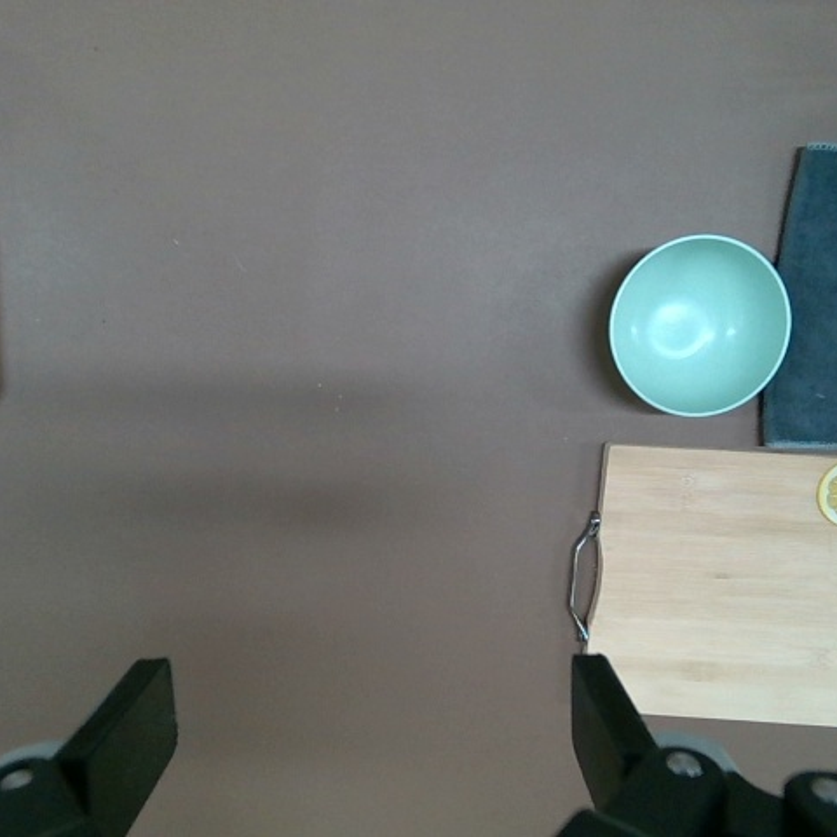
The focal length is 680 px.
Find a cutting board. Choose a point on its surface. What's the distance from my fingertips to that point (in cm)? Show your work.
Where the fingertips would meet: at (374, 666), depth ≈ 16.4 cm
Cutting board: at (738, 602), depth ≈ 56.5 cm
Forward = object depth - fingertip depth = 56.5 - 16.4 = 40.1 cm
Right of the fingertips ≈ 28.0 cm
Down from the fingertips ≈ 9.3 cm
Straight-line distance = √(forward² + right² + down²) = √(40.1² + 28.0² + 9.3²) = 49.8 cm
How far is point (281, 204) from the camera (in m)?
0.541
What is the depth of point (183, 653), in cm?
59.9
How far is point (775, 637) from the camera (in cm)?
56.9
